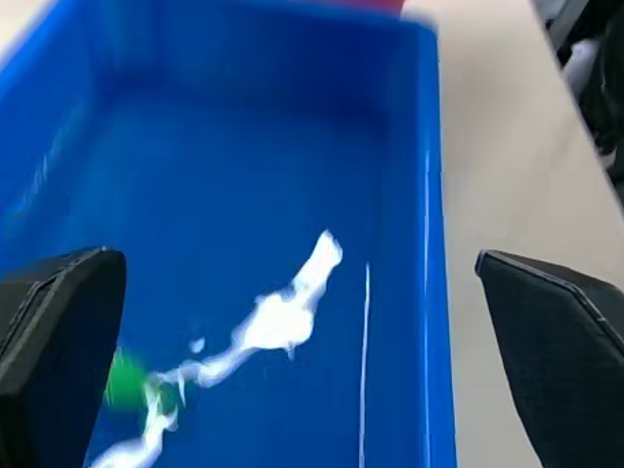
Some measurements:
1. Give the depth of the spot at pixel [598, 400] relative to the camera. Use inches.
2.7
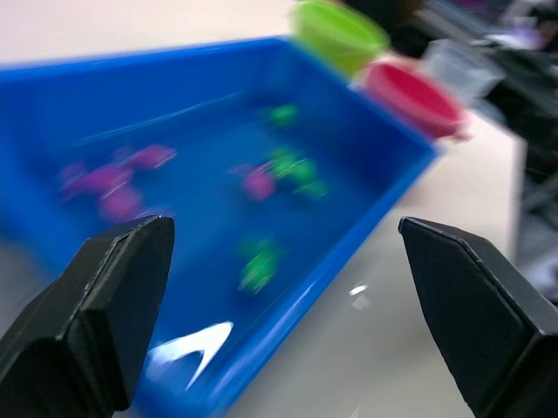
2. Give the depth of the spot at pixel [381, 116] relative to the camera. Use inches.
13.0
